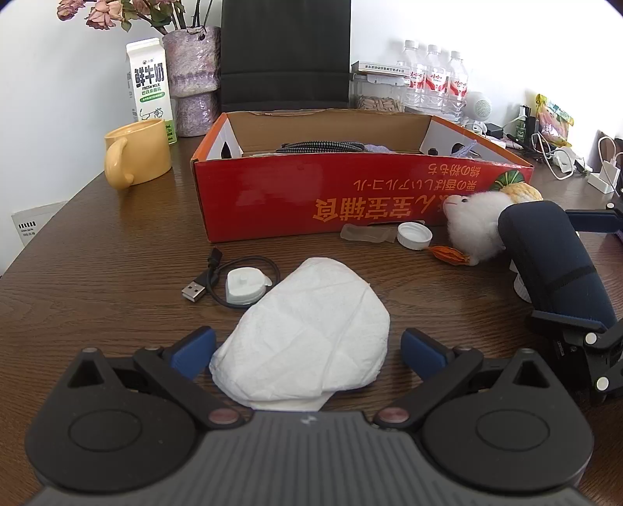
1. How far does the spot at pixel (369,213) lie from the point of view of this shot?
approximately 0.234 m
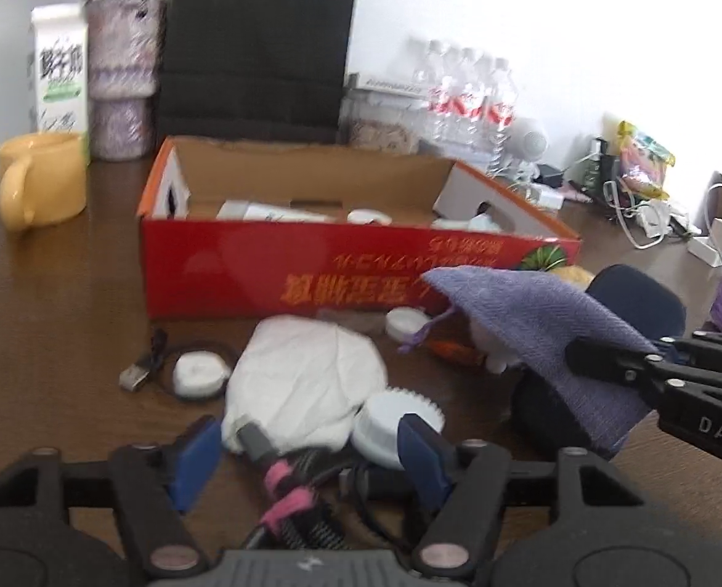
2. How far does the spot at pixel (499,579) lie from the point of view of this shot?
approximately 0.053 m
